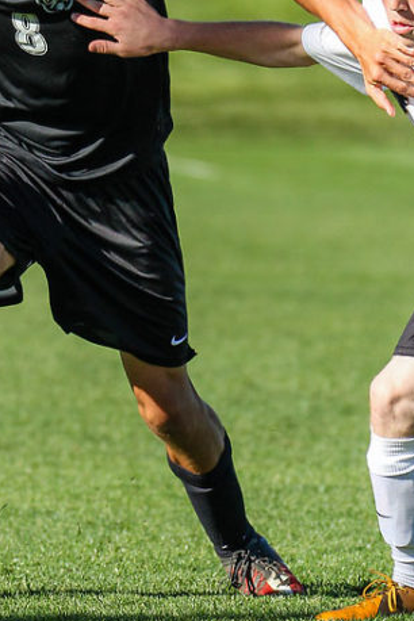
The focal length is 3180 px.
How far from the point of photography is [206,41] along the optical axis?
8.96m

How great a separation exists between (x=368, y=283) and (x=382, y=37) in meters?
15.6

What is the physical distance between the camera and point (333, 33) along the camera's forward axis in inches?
354

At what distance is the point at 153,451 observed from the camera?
13976 mm

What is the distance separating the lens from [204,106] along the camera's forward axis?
62.0 metres

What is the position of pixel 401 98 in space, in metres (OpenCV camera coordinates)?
(0.54, -0.59, 8.78)

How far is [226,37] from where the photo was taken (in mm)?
9082

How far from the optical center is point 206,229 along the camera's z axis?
99.1 ft

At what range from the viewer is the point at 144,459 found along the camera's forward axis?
44.7 ft

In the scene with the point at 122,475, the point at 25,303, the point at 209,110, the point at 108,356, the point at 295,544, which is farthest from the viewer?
the point at 209,110

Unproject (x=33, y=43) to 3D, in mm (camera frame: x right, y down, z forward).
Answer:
(-506, -776, 9235)

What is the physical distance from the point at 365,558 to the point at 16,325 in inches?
406

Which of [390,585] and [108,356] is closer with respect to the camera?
[390,585]

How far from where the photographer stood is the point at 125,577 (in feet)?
32.5

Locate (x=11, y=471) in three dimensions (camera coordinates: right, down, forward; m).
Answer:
(-0.80, 0.66, 13.01)

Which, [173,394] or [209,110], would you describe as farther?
[209,110]

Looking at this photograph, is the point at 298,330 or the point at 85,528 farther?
the point at 298,330

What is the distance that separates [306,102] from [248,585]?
5237cm

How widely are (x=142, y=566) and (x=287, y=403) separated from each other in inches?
232

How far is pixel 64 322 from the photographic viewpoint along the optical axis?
31.5ft

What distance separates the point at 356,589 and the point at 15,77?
1.89m

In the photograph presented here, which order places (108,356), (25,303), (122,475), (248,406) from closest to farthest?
1. (122,475)
2. (248,406)
3. (108,356)
4. (25,303)

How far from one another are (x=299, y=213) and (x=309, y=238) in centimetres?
414
